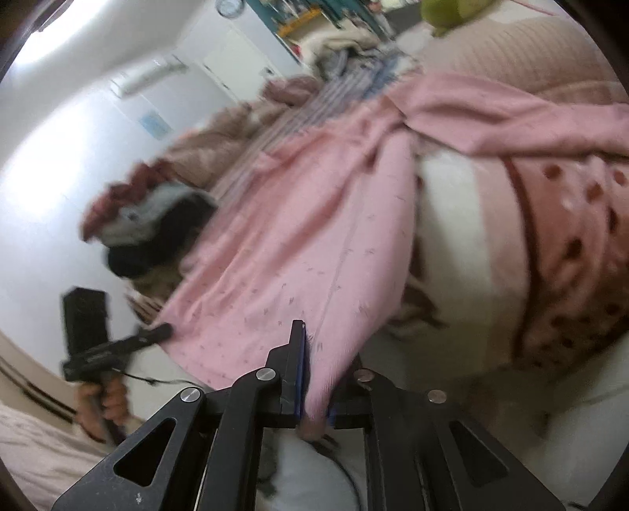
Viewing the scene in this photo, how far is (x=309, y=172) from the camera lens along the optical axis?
330 millimetres

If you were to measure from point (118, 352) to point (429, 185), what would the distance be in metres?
0.337

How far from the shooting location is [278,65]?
2426 mm

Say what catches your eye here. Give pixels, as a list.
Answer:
- polka-dot blanket (570,244)

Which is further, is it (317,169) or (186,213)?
(186,213)

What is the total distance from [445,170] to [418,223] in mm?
65

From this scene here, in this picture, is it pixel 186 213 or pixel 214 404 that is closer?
pixel 214 404

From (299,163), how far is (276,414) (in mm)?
386

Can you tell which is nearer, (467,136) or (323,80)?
(467,136)

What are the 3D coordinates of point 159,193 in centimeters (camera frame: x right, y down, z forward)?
(-33.4, -16.2, 44.5)

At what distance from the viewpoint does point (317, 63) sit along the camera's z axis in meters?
1.398

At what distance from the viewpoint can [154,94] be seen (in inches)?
81.80

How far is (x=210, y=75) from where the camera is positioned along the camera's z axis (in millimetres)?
2659

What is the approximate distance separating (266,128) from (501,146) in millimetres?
1248

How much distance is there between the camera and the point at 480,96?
0.472ft

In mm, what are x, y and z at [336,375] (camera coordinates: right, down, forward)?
(9, 39, 79)

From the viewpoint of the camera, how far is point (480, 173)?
153mm

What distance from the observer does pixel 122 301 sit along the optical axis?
75.14 inches
